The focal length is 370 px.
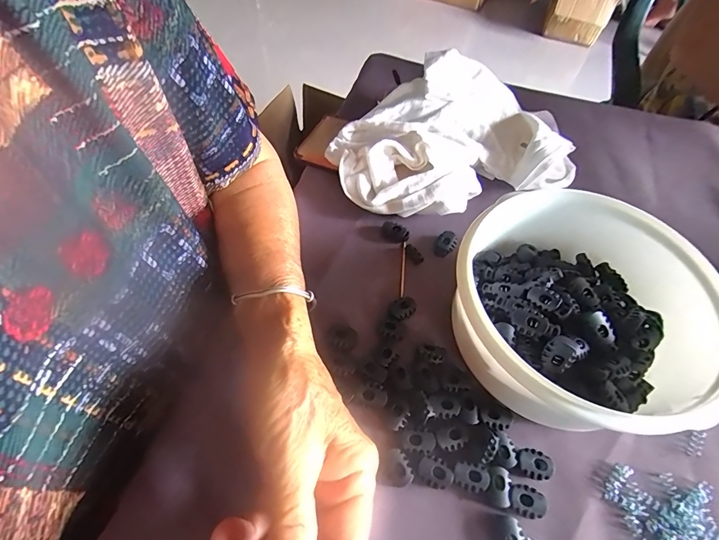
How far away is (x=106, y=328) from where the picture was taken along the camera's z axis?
21.4 centimetres

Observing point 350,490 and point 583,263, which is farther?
point 583,263

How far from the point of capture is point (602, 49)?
143.9 centimetres

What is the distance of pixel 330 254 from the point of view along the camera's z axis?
1.051ft

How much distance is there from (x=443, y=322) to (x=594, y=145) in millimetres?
304

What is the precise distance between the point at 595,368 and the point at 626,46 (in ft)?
1.843

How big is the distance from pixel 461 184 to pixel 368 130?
4.38 inches

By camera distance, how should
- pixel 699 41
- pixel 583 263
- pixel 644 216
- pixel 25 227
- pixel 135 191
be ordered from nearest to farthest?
pixel 25 227 → pixel 135 191 → pixel 644 216 → pixel 583 263 → pixel 699 41

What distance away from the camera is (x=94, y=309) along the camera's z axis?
205 millimetres

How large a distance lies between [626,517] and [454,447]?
108mm

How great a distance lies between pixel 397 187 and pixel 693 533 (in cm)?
30.4

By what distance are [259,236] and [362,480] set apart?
16.9 cm

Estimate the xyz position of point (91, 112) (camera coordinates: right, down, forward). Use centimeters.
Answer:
(-13.3, -7.8, 18.5)

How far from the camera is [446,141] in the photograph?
0.341 m

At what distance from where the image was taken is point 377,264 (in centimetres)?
32.1

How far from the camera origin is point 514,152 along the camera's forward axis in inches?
14.61

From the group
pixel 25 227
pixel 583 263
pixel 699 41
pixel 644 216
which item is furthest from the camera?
pixel 699 41

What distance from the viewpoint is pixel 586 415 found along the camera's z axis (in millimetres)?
190

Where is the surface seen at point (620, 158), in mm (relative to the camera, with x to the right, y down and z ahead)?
(291, -124, 414)

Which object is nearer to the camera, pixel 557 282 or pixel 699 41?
pixel 557 282

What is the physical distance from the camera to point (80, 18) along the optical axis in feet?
0.570

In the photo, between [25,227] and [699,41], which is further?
[699,41]

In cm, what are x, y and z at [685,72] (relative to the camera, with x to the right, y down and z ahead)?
(40.2, -24.4, 45.9)
